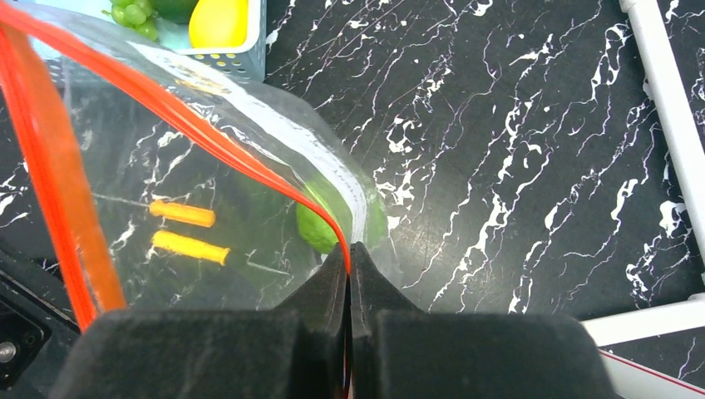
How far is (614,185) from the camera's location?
1.279 ft

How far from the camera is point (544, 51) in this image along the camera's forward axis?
41.0 cm

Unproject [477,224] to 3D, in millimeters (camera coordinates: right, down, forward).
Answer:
(133, 23, 385)

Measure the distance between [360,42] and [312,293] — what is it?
14.94 inches

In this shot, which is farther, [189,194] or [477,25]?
[477,25]

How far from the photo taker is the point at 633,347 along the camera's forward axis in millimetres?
368

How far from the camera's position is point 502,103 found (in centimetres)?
40.2

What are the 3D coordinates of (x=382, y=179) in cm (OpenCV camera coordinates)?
(3.1, -2.6, 39.1)

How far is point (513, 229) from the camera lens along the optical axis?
0.384m

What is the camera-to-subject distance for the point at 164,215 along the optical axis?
1.244ft

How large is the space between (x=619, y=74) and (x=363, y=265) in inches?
17.68

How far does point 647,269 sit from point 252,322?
0.475 metres

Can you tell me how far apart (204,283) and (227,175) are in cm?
11.6

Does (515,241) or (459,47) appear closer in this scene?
(515,241)

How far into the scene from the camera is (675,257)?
1.248 ft

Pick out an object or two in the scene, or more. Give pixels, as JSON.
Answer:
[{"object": "thin red-orange zipper strip", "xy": [208, 133]}]

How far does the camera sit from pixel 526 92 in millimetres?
403
